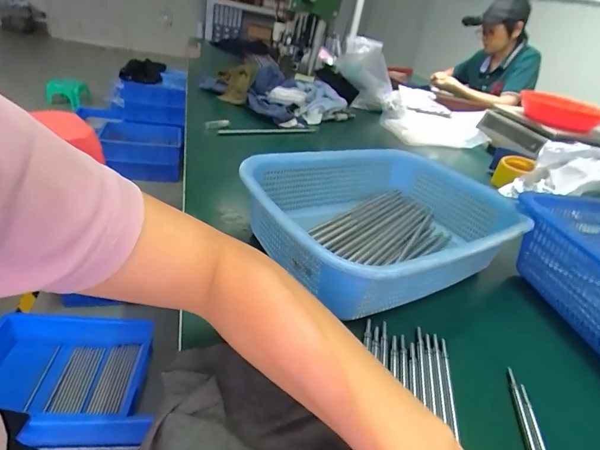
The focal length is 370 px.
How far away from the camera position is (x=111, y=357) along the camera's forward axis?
40.84 inches

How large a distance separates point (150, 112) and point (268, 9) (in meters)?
0.856

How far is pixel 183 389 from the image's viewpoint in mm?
279

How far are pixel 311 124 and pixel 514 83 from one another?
1235mm

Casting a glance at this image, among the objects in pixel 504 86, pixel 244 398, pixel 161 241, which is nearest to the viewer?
pixel 161 241

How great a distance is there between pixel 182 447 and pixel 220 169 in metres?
0.581

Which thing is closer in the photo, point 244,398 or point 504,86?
point 244,398

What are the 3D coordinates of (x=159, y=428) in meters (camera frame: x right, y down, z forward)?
(-0.100, 0.145, 0.266)

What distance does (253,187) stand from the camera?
1.275 feet

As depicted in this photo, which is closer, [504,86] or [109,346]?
[109,346]

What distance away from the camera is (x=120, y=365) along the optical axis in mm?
1030

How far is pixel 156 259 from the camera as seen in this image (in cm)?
24.0

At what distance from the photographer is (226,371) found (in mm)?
299

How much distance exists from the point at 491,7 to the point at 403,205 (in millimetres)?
1063

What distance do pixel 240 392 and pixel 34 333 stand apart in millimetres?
987

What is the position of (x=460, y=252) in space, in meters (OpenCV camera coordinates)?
(0.156, 0.027, 0.363)

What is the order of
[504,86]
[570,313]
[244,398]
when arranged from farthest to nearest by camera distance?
[504,86], [570,313], [244,398]

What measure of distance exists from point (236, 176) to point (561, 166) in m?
0.653

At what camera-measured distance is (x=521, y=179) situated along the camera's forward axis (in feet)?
2.412

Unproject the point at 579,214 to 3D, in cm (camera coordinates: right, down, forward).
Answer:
(38.9, -1.4, 52.1)

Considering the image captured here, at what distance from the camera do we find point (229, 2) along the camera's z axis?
2098 millimetres

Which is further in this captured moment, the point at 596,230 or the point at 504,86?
the point at 504,86

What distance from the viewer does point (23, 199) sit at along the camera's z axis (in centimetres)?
17.0
